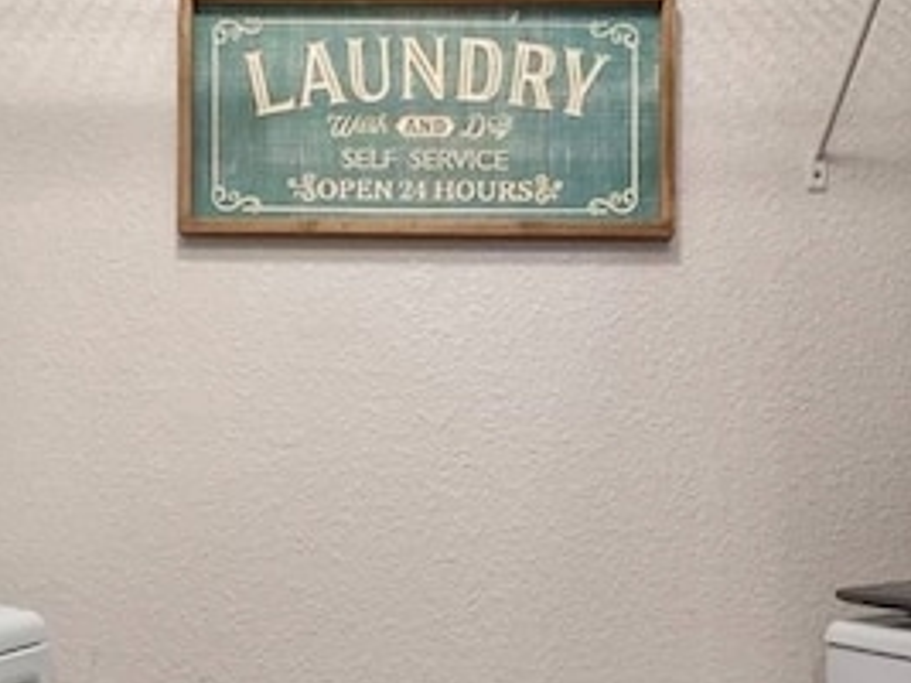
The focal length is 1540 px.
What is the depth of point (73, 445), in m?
1.890
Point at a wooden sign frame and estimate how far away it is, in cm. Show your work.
Pixel: (428, 110)
Edge pixels: (179, 110), (673, 110)
Size in pixels = 673 - 179 = 494 px
Physical size ~ 60.5 cm
Distance = focal length * physical size / size in pixels = 1540 * 60.5 / 494 = 188.6 cm
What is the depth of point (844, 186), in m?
1.902
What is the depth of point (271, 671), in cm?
189.9
